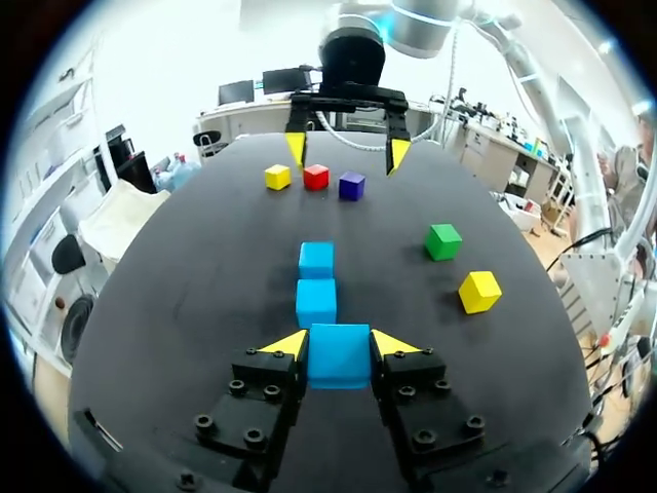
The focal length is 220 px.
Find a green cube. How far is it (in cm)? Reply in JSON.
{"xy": [443, 240], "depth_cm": 21.4}
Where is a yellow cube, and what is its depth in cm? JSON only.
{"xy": [479, 292], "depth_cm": 16.5}
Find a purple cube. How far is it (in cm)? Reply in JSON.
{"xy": [352, 182], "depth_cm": 29.9}
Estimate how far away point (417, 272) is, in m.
0.221
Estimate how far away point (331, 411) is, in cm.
12.4
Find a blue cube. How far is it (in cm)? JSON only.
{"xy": [315, 293], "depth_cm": 16.5}
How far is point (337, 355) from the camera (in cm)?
9.3
